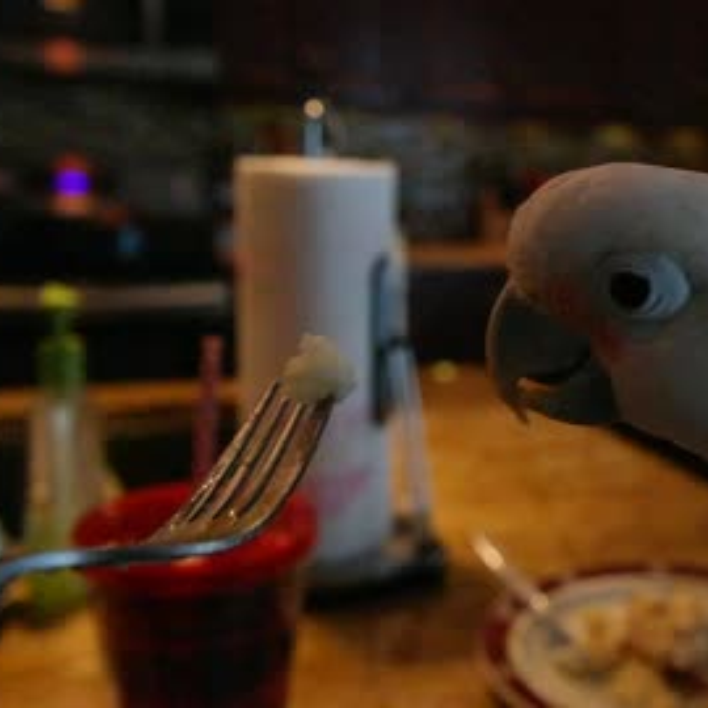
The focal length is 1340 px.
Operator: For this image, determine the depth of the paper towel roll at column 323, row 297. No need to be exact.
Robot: 93 cm
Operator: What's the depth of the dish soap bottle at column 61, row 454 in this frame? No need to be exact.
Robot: 92 cm
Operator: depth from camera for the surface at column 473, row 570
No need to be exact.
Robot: 103 cm
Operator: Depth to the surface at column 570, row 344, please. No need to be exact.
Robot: 52 cm
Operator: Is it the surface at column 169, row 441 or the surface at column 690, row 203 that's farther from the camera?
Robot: the surface at column 169, row 441
